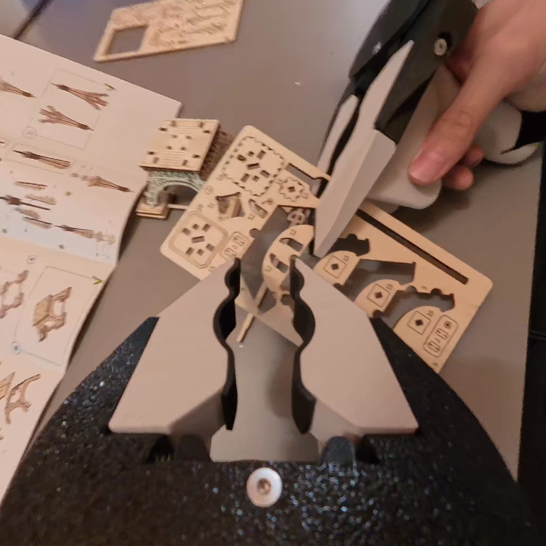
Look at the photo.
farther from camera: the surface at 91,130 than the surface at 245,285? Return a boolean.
true
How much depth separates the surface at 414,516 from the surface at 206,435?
1 inch
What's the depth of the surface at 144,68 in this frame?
12 inches
